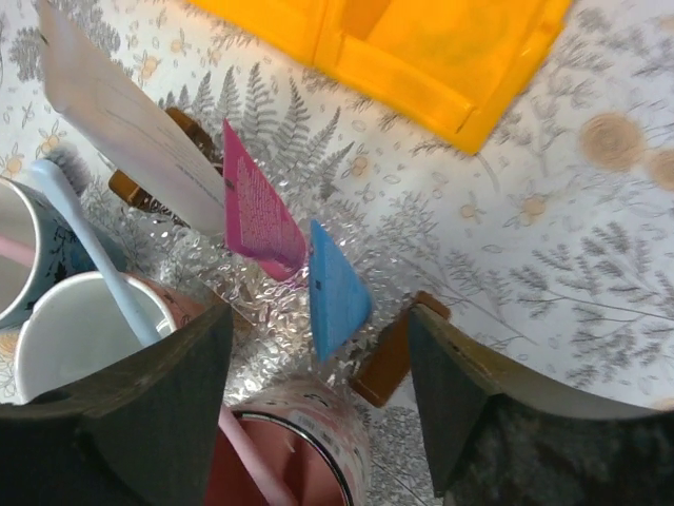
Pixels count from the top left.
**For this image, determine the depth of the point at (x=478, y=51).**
Somewhere near 32.1 cm.

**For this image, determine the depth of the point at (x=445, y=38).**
Somewhere near 32.4 cm.

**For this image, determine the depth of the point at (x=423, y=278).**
Somewhere near 30.2 cm.

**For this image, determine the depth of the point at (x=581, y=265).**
Somewhere near 29.4 cm.

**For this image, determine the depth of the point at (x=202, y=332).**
Somewhere near 11.3 cm.

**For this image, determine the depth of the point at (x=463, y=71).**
Somewhere near 31.9 cm.

